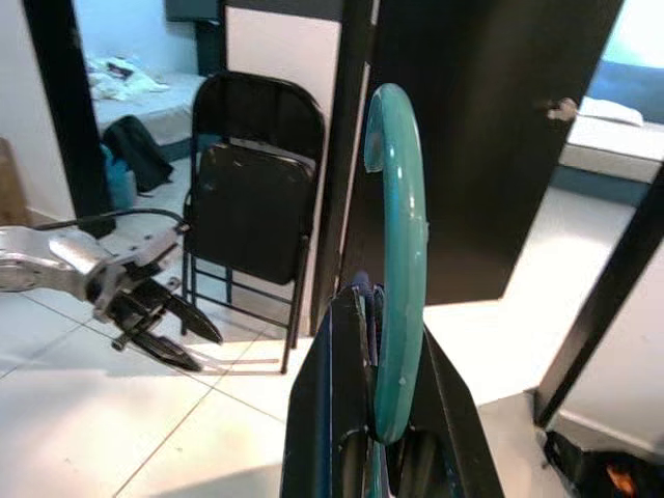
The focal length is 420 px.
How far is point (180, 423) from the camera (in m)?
1.145
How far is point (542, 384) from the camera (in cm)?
123.4
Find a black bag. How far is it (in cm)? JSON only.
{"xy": [633, 474], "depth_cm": 100.7}
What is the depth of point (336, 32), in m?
1.030
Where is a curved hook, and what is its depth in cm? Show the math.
Location: (392, 137)
Edges: (391, 84), (405, 428)
Apparent span = sqrt((405 - 391)**2 + (428 - 84)**2) = 344 px
Physical span ~ 5.9 cm
Distance from the camera = focal length * physical span / apparent span = 420 * 5.9 / 344 = 7.2 cm
